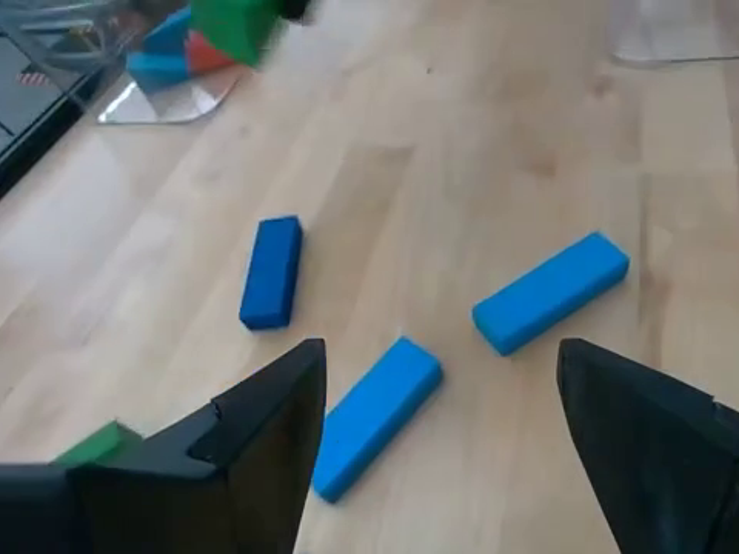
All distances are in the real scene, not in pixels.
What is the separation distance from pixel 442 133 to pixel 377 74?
0.102 meters

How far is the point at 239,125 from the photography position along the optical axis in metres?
0.412

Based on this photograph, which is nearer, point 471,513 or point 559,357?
point 559,357

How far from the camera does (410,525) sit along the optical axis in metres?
0.198

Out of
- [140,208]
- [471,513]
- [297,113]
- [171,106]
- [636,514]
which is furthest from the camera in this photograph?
[171,106]

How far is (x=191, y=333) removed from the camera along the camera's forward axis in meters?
0.289

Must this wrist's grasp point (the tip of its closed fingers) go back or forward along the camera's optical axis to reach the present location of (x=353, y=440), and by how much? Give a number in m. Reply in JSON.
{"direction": "forward", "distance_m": 0.102}

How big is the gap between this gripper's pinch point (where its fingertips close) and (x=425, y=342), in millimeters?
139

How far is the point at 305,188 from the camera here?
34.2 cm

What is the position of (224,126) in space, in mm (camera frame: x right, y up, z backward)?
(-119, 123, -416)

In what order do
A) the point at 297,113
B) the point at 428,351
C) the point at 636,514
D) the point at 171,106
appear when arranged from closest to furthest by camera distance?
1. the point at 636,514
2. the point at 428,351
3. the point at 297,113
4. the point at 171,106

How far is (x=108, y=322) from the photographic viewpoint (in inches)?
12.25

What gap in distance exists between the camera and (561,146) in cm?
30.5

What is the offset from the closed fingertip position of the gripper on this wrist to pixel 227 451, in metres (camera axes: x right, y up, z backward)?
(-0.032, -0.001, 0.047)

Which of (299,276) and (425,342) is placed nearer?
(425,342)

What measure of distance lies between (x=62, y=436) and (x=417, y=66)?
0.350m

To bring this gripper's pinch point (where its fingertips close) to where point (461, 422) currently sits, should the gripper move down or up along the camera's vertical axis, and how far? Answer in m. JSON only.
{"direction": "down", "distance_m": 0.044}

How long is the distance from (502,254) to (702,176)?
4.69 inches

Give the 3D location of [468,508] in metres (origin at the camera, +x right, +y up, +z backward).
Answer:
(0.040, -0.092, -0.195)

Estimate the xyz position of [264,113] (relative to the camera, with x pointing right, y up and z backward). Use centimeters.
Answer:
(-8.6, 13.5, -41.5)

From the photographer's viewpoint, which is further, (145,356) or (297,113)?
(297,113)

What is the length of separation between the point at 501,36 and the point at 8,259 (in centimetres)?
41.5

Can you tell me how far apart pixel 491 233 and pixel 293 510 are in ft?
0.722

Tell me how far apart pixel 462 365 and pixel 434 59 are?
27.5 cm

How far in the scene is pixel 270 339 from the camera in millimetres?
272

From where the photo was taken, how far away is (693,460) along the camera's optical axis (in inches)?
2.43

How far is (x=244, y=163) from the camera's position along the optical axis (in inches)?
14.84
